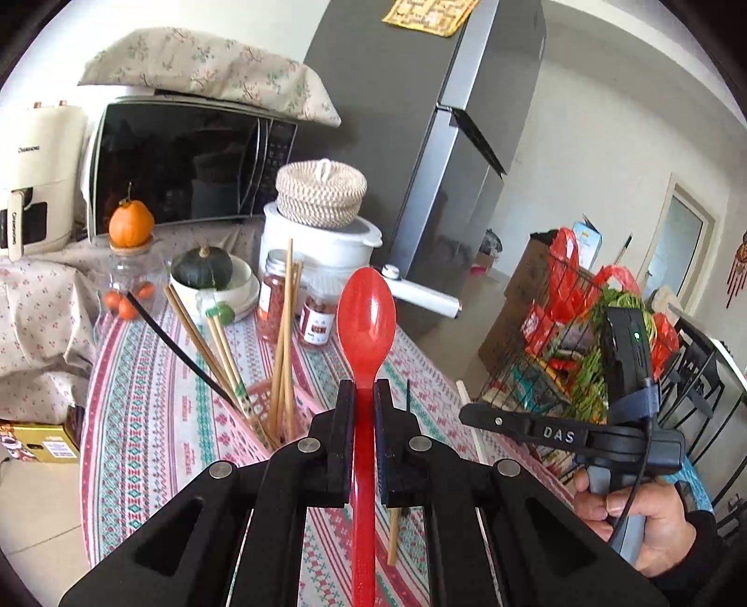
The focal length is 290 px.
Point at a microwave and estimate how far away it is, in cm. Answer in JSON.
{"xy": [198, 158], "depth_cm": 44.1}
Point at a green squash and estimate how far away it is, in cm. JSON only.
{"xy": [203, 266], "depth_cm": 41.5}
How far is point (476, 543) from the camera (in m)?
0.042
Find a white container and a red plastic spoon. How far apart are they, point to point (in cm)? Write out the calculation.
White container: at (343, 247), depth ~ 48.5 cm
Red plastic spoon: at (367, 314), depth ~ 13.9 cm
Difference in the image plane ~ 12.2 cm
Depth difference = 48.5 - 13.9 = 34.6 cm
Straight-line distance = sqrt(difference in the image plane**2 + depth difference**2) = sqrt(12.2**2 + 34.6**2) = 36.7 cm
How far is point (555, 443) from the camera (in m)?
0.130
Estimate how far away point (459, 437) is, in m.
0.397
